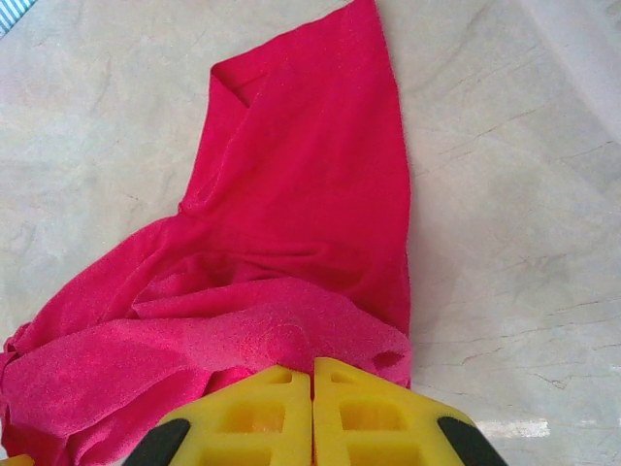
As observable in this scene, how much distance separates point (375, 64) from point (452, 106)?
0.06 m

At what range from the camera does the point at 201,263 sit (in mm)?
318

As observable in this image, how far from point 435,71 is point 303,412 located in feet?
0.79

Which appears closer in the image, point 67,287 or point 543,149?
point 543,149

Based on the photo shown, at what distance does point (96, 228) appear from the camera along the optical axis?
1.391 ft

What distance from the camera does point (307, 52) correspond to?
28.2 cm

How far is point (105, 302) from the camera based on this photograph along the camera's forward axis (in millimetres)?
375

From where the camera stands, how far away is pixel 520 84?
225 millimetres

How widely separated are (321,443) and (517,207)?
0.22 meters

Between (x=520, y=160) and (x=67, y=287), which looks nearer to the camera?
(x=520, y=160)

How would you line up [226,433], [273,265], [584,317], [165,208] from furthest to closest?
[165,208]
[273,265]
[584,317]
[226,433]

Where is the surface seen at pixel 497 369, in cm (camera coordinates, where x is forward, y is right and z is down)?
(24.8, 12.5, 8.8)

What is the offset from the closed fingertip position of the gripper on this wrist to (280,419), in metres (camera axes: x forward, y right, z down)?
(-0.023, -0.006, -0.001)

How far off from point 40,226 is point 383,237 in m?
0.44

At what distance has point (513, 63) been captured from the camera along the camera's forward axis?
0.23 meters

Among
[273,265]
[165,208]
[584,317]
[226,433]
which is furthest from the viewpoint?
[165,208]

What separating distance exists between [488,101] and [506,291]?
0.12m

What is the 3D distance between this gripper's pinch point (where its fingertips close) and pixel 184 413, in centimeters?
3.6

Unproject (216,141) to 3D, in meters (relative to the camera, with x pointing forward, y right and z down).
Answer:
(0.321, -0.075, -0.078)

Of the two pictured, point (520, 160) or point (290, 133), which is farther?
point (290, 133)

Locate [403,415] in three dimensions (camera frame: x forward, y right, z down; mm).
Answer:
(65, 17, 31)

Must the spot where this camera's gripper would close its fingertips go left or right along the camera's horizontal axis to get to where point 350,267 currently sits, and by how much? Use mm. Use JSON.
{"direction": "right", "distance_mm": 30}

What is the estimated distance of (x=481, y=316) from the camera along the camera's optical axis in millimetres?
249

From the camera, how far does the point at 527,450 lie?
0.24m

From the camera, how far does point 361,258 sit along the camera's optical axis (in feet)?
0.88

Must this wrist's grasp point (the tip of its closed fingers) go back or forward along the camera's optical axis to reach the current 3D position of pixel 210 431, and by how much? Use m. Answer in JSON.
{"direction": "back", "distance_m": 0.032}

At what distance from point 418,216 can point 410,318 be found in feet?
0.24
